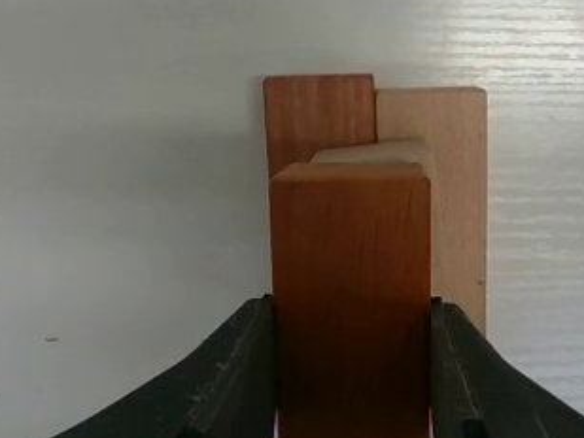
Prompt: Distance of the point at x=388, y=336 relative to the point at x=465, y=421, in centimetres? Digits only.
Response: 5.4

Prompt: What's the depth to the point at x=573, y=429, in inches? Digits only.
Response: 3.1

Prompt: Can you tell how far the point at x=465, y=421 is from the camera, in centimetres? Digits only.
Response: 8.4

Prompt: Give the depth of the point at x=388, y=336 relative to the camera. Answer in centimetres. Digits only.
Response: 13.8

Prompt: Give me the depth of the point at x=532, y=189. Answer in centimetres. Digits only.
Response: 21.0

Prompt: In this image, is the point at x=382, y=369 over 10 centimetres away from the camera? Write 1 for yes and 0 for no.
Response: 1

